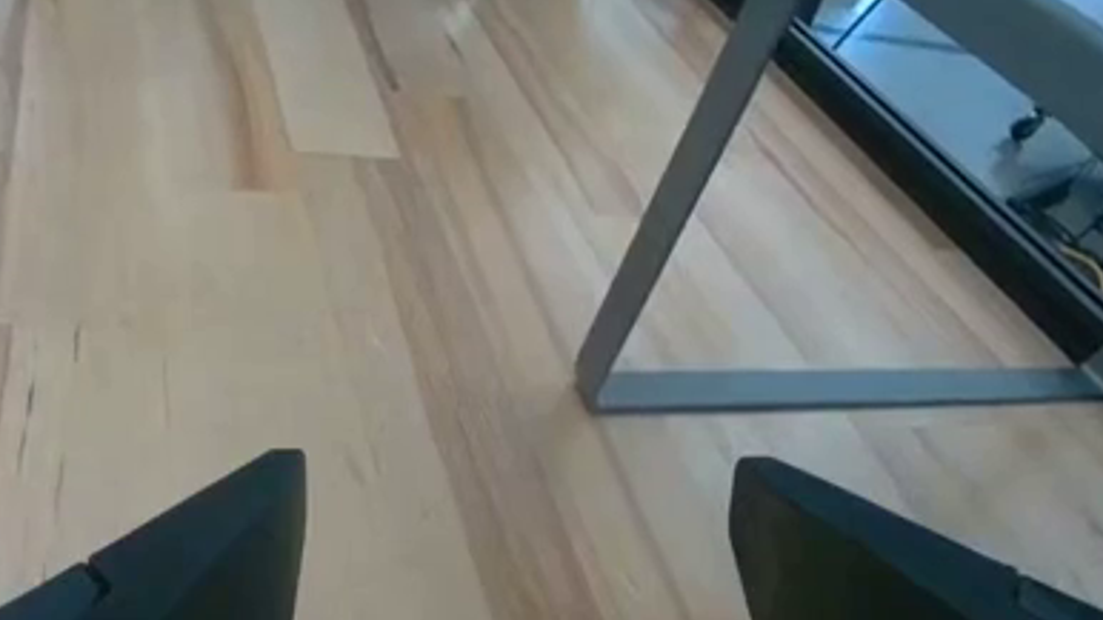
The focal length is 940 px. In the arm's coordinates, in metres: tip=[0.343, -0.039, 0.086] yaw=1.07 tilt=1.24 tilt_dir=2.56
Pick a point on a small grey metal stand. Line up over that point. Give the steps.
Small grey metal stand: at (670, 210)
Spot straight below the gripper: below the image
Offset right in the image ≈ 0.052 m
Offset up in the image ≈ 0.124 m
Image right, in the arm's axes = (cos(yaw), sin(yaw)) = (cos(1.07), sin(1.07)) = (0.480, 0.877)
Image up, in the arm's axes = (-sin(yaw), cos(yaw)) = (-0.877, 0.480)
Move = offset right · image right + offset up · image up = 0.052 · (0.480, 0.877) + 0.124 · (-0.877, 0.480) = (-0.084, 0.105) m
New position = tip + move = (0.343, -0.039) + (-0.084, 0.105) = (0.259, 0.066) m
Distance to move = √((-0.084)² + 0.105²) = 0.134 m
Already lined up (within 0.02 m)? 0.134 ≥ 0.02, so no
